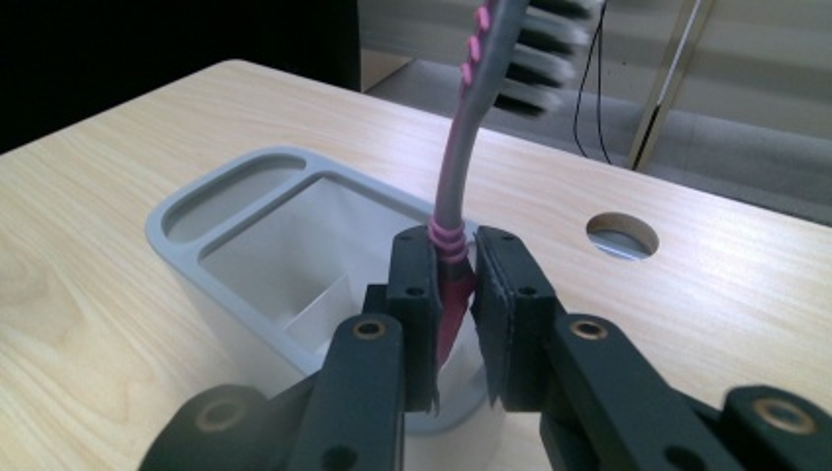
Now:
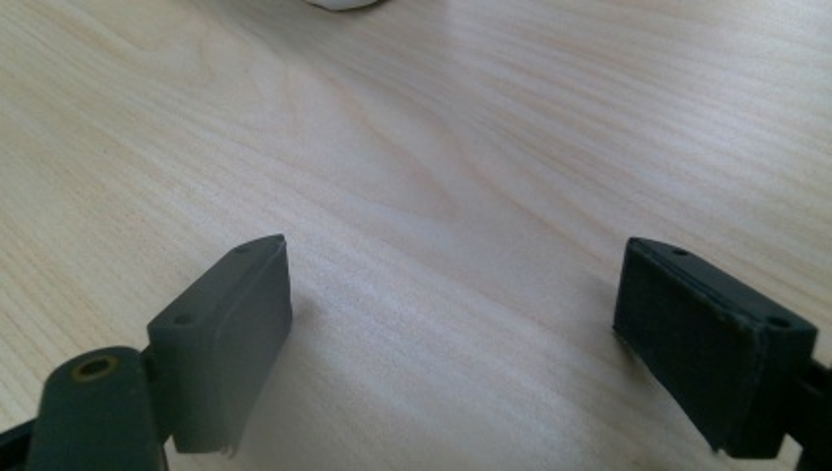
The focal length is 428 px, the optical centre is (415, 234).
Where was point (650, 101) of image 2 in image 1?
out of view
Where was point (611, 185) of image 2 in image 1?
out of view
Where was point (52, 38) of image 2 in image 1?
out of view
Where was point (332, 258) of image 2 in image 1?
out of view
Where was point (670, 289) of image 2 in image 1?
on the gripper
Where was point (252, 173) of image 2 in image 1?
out of view
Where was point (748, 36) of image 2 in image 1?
out of view
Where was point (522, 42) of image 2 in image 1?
out of view
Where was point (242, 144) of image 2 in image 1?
out of view
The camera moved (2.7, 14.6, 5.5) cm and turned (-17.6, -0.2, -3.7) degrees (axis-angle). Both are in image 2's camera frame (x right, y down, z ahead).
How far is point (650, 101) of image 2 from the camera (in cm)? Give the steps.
Match in image 1: out of view, so can't triangulate
Estimated depth ≈ 13.9 cm
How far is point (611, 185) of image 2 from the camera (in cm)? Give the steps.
Match in image 1: out of view, so can't triangulate
Estimated depth ≈ 12.3 cm
